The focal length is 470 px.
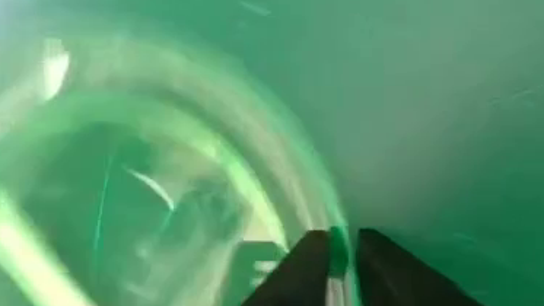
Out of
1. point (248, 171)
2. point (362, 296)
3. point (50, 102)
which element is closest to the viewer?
point (362, 296)

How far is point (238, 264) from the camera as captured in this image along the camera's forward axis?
122 mm

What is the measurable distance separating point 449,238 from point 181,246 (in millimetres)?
70

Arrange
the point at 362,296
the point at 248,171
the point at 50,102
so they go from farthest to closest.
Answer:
1. the point at 50,102
2. the point at 248,171
3. the point at 362,296

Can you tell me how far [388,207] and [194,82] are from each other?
62mm

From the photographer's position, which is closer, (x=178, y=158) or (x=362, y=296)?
(x=362, y=296)

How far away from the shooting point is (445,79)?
0.337 feet

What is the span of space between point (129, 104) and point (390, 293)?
0.095 m

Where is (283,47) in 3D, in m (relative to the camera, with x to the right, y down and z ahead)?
(0.003, -0.026, 0.118)

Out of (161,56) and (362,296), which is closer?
(362,296)

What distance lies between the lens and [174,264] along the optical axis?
0.130m

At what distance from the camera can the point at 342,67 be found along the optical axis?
0.112 metres

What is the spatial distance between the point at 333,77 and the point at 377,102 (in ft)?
0.040

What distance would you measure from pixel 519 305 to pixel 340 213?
0.141 feet

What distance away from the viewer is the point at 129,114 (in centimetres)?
13.9

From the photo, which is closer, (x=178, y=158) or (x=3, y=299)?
(x=178, y=158)

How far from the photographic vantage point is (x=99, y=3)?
0.476ft

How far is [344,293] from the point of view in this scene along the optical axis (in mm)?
107

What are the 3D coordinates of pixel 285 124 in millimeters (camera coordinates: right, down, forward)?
(3, -7, 120)

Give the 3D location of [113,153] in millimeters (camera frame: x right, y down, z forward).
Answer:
(-46, 0, 140)

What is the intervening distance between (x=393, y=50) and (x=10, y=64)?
0.124m

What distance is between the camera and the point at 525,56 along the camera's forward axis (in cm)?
9.6

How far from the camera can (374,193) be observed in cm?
10.9
